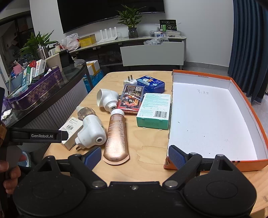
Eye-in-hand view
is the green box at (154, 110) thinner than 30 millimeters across no
